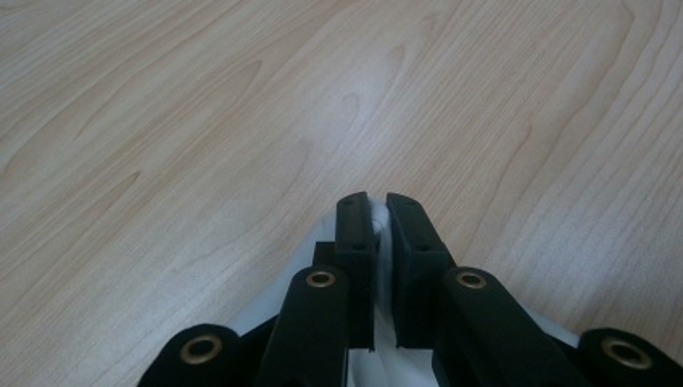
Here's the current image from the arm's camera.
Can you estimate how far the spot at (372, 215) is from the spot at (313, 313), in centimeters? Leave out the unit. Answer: 4.2
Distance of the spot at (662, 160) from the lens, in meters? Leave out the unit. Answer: 0.195
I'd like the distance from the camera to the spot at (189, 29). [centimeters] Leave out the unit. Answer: 23.2
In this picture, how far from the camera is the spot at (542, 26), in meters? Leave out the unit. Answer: 0.233
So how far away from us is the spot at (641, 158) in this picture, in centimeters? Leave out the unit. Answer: 19.5
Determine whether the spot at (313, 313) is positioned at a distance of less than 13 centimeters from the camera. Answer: Yep.
